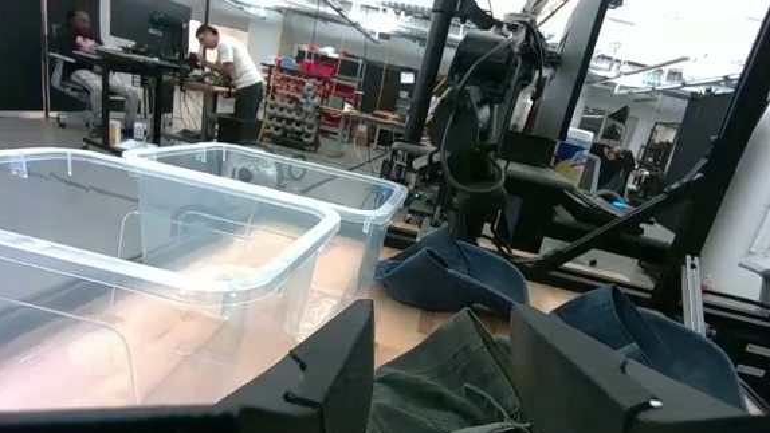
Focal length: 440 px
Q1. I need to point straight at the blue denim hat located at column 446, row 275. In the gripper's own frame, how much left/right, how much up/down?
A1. Move the gripper 3 centimeters to the right and 16 centimeters down.

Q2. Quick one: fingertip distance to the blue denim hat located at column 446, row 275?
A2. It measures 42 centimeters.

